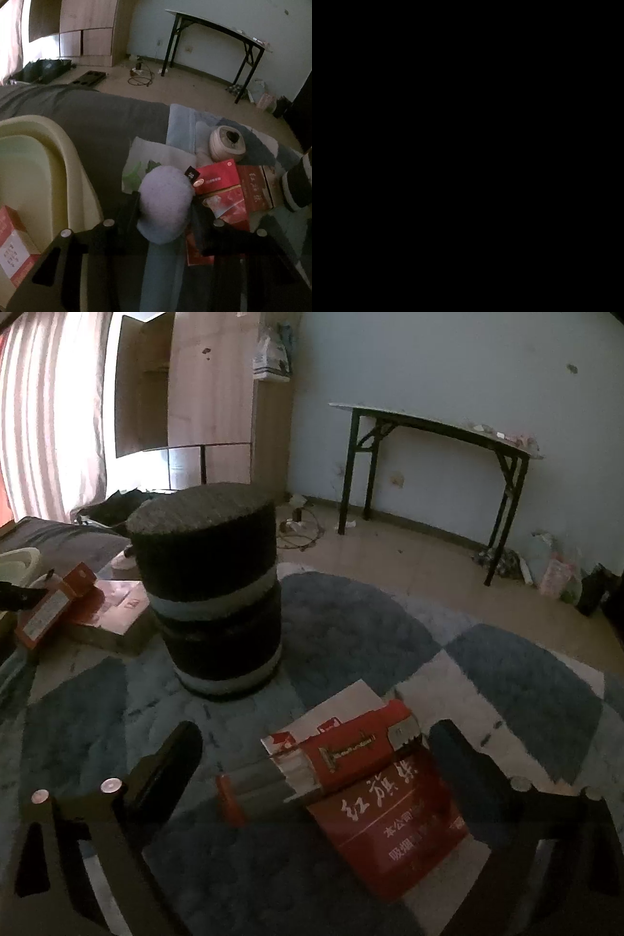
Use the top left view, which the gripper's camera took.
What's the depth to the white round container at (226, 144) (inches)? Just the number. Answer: 6.3
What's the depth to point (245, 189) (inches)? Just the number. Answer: 5.4
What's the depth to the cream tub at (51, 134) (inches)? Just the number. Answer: 5.1
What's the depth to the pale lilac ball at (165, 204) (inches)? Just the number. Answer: 4.0
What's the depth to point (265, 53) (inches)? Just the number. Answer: 43.6
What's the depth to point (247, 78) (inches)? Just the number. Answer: 45.5
